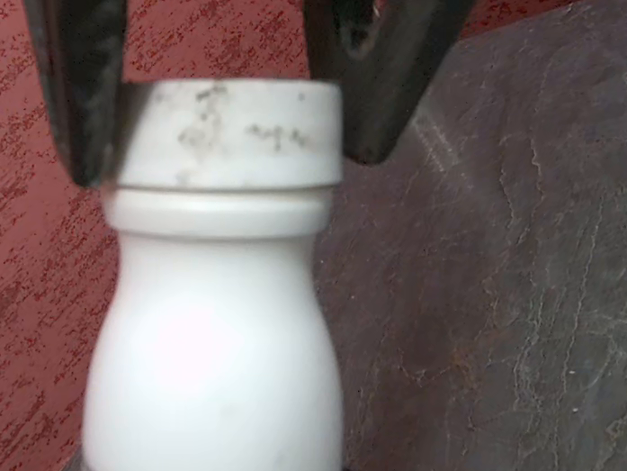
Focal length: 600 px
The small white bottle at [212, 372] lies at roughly 6.9 cm from the camera.
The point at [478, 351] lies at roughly 33.9 cm from the camera.
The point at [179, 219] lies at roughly 6.6 cm from the camera.
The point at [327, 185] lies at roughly 7.4 cm from the camera.
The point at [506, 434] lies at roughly 29.7 cm from the camera.
